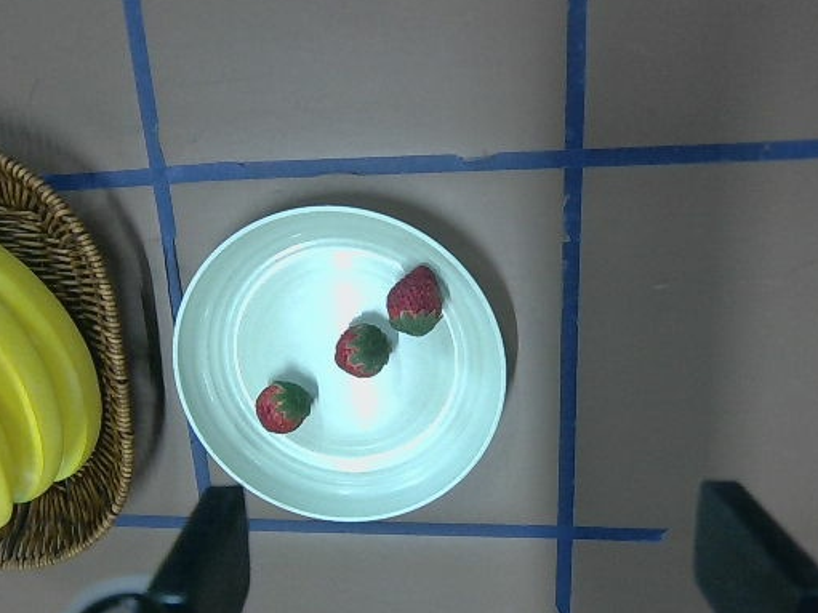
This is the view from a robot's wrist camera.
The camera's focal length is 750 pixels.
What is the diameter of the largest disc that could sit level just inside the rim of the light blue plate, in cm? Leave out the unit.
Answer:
19
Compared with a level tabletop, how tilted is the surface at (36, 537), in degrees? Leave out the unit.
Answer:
42
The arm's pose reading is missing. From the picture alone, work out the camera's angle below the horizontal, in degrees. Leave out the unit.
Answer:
71
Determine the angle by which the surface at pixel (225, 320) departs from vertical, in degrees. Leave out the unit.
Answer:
70
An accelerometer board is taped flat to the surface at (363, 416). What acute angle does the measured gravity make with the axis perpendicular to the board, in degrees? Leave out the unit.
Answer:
2
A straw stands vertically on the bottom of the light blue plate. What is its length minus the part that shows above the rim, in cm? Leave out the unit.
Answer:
2
